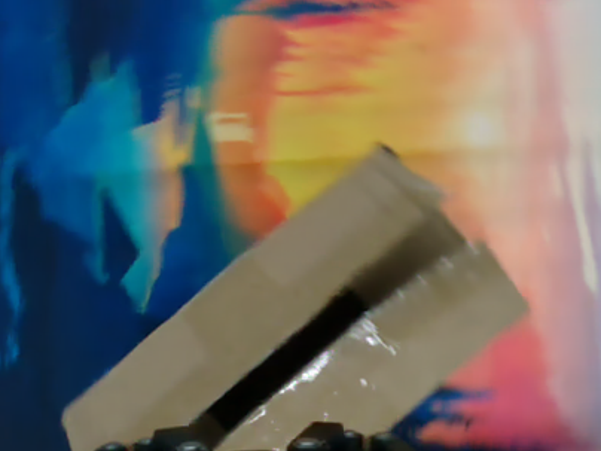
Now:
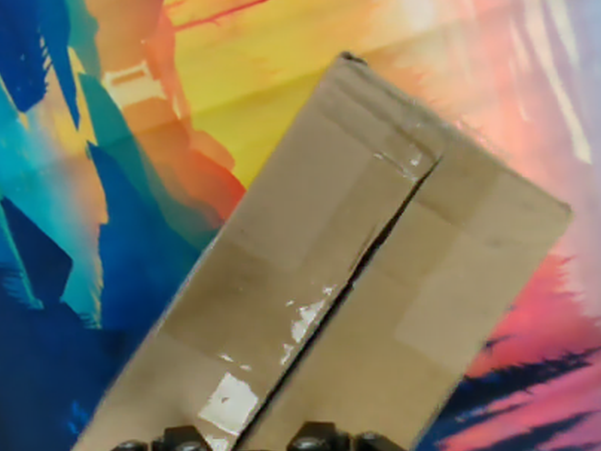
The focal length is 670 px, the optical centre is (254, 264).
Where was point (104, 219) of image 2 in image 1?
[175, 225]
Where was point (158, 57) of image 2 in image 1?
[259, 111]
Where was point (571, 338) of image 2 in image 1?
[543, 435]
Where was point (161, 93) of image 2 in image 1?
[251, 139]
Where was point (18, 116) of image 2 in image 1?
[137, 128]
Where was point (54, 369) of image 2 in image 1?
[101, 336]
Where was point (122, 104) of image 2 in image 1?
[217, 140]
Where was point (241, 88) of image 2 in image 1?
[315, 152]
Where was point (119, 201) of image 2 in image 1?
[191, 214]
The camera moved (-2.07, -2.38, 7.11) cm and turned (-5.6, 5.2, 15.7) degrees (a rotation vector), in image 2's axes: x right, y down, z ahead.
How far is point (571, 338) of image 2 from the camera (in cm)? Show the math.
In image 1: (543, 435)
Lens distortion: small
Corrected for the turn = (543, 435) rotated by (5.6, -5.2, -15.7) degrees = (495, 291)
Disparity in x = 495 − 571 = -76 px
Pixels from centre = 495 − 254 = 241 px
Depth = (focal length × move right − pixels from centre × move ahead) ÷ disparity = (670 × (-2.07) − 241 × 7.11) ÷ (-76) = (-1386.9 − 1713.51) ÷ (-76) = -3100.41 ÷ (-76) = 40.8 cm
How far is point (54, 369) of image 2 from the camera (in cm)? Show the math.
In image 1: (101, 336)
Lens distortion: small
Corrected for the turn = (101, 336) rotated by (5.6, -5.2, -15.7) degrees = (55, 320)
Disparity in y = 320 − 369 = -49 px
Pixels from centre = 320 − 264 = 56 px
Depth = (focal length × move down − pixels from centre × move ahead) ÷ disparity = (670 × (-2.38) − 56 × 7.11) ÷ (-49) = (-1594.6 − 398.16) ÷ (-49) = -1992.76 ÷ (-49) = 40.7 cm
